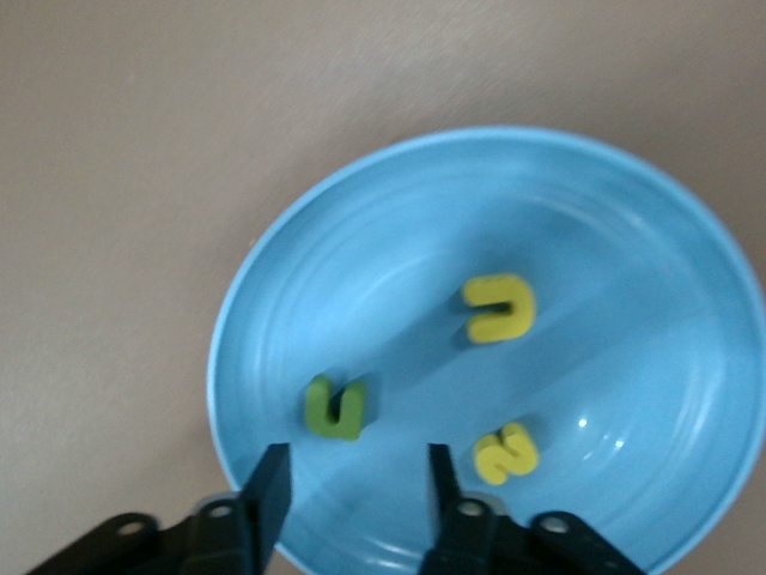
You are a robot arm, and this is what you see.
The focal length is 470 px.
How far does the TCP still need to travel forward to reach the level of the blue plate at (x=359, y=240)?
0.8 centimeters
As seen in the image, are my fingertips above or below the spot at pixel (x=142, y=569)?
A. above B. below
A
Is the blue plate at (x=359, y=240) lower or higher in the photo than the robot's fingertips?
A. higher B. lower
A
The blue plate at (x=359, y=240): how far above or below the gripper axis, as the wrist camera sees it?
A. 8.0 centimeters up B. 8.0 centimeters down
A
